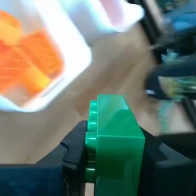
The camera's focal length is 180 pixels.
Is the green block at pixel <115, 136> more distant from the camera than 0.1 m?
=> No.
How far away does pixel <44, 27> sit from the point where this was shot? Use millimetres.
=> 270 mm.
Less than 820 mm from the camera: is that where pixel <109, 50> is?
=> Yes.
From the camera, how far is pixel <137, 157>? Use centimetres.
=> 7.2 cm.
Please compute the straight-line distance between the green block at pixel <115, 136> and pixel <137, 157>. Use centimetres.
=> 1.2 cm.
